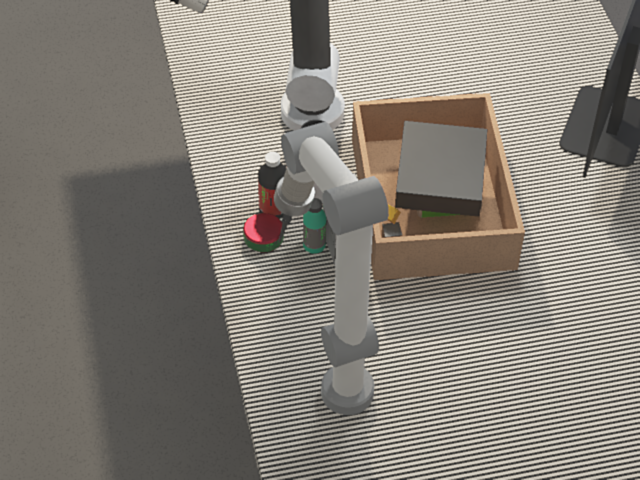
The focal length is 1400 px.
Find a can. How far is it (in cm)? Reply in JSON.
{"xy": [262, 232], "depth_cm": 291.2}
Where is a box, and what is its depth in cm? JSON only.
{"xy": [441, 168], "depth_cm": 289.7}
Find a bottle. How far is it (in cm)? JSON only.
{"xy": [314, 228], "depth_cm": 286.0}
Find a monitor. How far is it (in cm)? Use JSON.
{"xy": [614, 94], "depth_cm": 306.3}
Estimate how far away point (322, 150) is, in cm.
245.8
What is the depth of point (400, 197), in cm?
287.3
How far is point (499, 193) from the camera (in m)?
2.976
